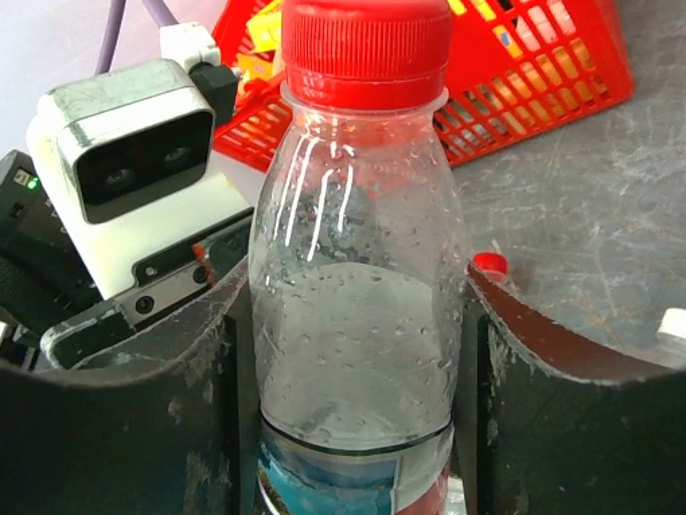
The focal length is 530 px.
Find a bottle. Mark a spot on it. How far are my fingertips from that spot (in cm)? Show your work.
Where the fingertips would meet: at (357, 260), depth ≈ 14.9 cm
Bottle: at (357, 260), depth ≈ 9.6 cm
Ahead = object depth − fingertip depth = 9.6 − 14.9 = -5.3 cm
Right of the fingertips ≈ 0.1 cm
Down from the fingertips ≈ -0.6 cm
Straight-line distance = √(ahead² + right² + down²) = √((-5.3)² + 0.1² + (-0.6)²) = 5.3 cm
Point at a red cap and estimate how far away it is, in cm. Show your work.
Pixel: (354, 38)
Opposite edges: (281, 46), (449, 46)
Apparent size = 449 − 281 = 168 px
Real size ≈ 3.0 cm
Depth = focal length × real size / apparent size = 530 × 3.0 / 168 = 9.5 cm
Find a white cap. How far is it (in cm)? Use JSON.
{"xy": [679, 323], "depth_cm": 32.8}
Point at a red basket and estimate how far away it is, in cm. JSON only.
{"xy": [538, 55], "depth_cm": 43.5}
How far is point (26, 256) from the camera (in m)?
0.202
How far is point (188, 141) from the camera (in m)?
0.165
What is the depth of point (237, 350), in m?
0.093
